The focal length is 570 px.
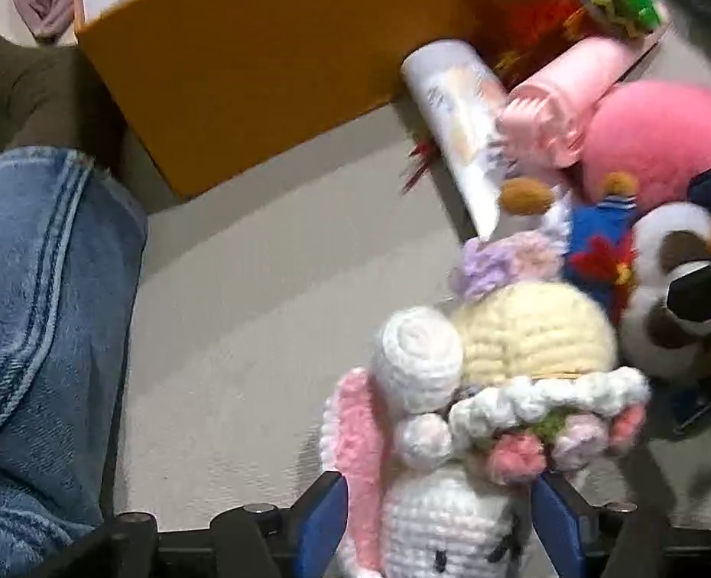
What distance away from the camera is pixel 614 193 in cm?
20.5

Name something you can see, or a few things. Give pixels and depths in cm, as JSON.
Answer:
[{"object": "beige cushion", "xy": [256, 312], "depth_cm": 25.3}, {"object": "white crochet bunny", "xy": [440, 541], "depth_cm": 14.5}, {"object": "orange box", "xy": [287, 44], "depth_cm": 24.6}]

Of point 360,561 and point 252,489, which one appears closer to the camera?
point 360,561

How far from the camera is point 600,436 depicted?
5.41 inches

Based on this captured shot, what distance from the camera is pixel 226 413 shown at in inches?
9.14

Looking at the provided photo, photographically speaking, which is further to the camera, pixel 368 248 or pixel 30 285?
pixel 368 248

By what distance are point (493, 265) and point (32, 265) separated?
0.543 ft

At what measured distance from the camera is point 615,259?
0.186m

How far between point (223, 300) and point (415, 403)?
0.136 m

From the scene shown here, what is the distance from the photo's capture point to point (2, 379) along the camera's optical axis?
14.2 cm

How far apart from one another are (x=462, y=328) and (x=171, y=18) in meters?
0.172

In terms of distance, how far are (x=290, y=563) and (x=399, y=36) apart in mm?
247

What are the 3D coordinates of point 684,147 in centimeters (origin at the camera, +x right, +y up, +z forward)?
(12.7, 5.9, 19.5)

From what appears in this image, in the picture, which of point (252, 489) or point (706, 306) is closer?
point (706, 306)

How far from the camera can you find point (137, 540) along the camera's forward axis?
0.084 m

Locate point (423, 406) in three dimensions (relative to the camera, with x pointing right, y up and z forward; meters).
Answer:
(0.018, -0.031, 0.151)

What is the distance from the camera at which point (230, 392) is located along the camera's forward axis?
23.6cm

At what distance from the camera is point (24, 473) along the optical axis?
14.3 cm
